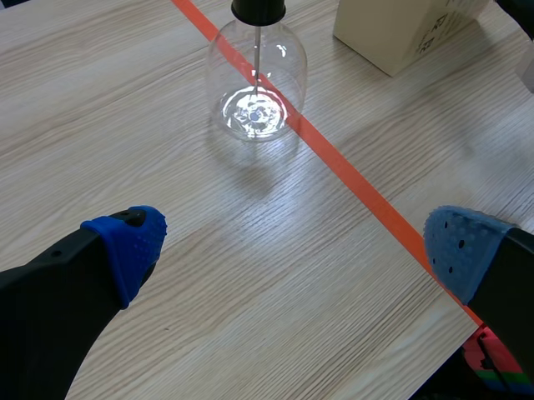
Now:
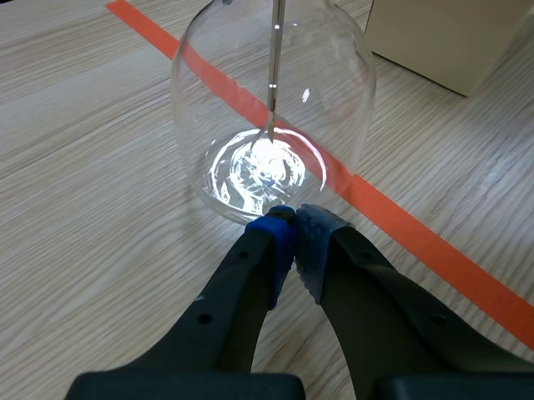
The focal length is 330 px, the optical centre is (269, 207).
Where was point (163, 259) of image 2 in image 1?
[195, 153]
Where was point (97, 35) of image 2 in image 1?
[155, 11]
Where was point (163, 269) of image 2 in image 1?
[194, 158]
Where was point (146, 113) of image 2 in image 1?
[187, 71]
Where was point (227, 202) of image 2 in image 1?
[231, 127]
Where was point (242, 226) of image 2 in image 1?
[237, 140]
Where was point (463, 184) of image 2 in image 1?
[367, 130]
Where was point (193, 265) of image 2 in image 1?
[210, 157]
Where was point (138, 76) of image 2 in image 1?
[183, 45]
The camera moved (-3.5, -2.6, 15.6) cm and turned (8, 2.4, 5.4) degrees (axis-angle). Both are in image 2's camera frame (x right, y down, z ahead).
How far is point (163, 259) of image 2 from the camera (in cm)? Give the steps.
In image 1: (195, 153)
Lens distortion: small
Without the rotation = (195, 153) rotated by (-8, -2.4, -5.4) degrees = (179, 207)
Disparity in y = 207 - 259 = -52 px
Pixels from centre = 207 - 207 = 0 px
Depth = (focal length × move down - pixels from centre × move ahead) / disparity = (330 × (-2.6) - 0 × 15.6) / (-52) = (-858 - 0) / (-52) = -858 / (-52) = 16.5 cm
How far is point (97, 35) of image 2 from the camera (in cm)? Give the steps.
In image 1: (155, 11)
Lens distortion: small
Without the rotation = (155, 11) rotated by (-8, -2.4, -5.4) degrees = (132, 78)
Disparity in y = 78 - 35 = 43 px
Pixels from centre = 78 - 207 = -129 px
Depth = (focal length × move down - pixels from centre × move ahead) / disparity = (330 × (-2.6) - (-129) × 15.6) / 43 = (-858 - (-2012.4)) / 43 = 1154.4 / 43 = 26.8 cm
